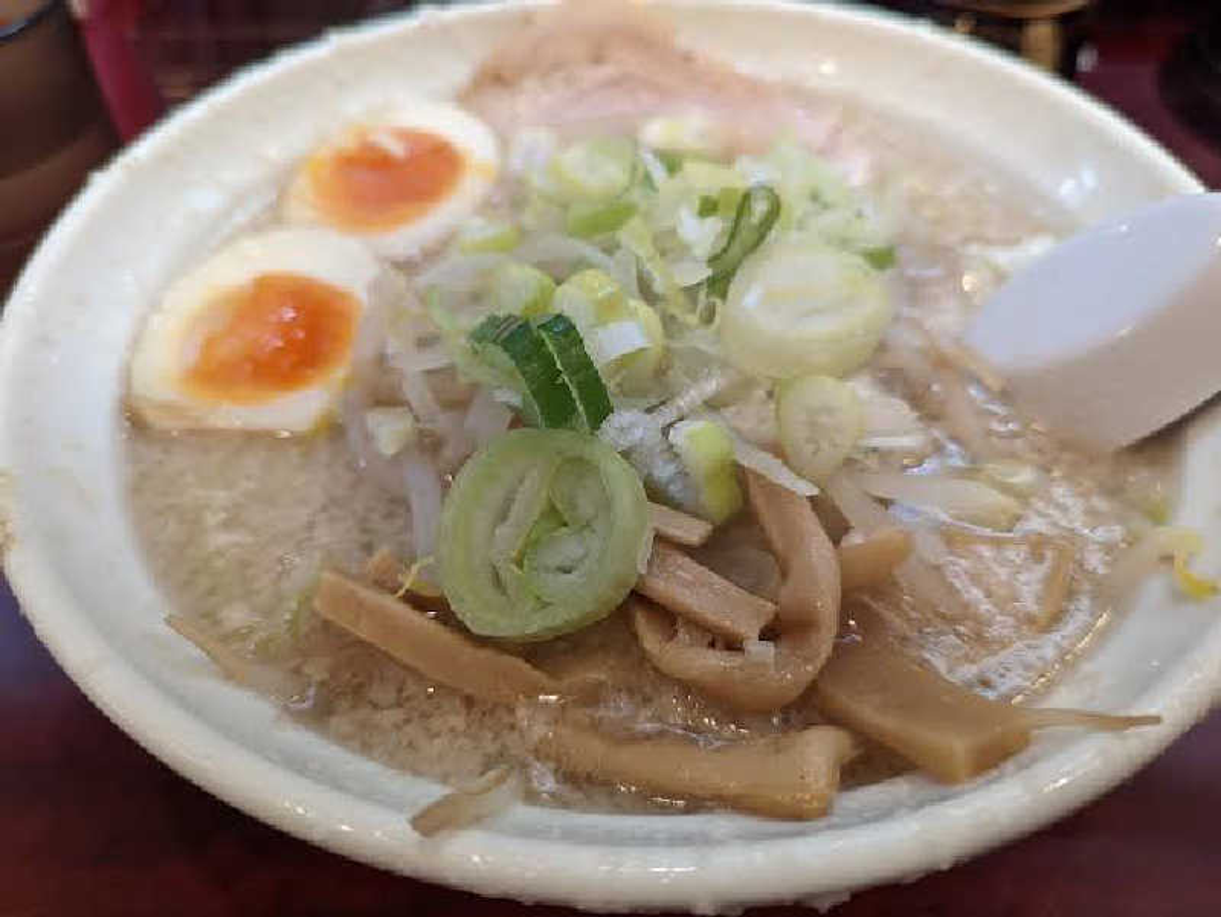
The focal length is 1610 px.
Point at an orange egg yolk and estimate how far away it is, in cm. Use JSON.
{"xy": [270, 339], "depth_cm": 27.5}
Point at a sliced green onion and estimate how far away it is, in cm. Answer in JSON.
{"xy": [541, 534], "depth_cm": 22.9}
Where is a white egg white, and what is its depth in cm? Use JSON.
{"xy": [205, 292], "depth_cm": 28.6}
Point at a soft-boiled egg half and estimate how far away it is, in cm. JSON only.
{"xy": [257, 334], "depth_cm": 27.6}
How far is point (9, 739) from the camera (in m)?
0.24
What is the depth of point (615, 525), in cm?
22.4
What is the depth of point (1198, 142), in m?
0.36
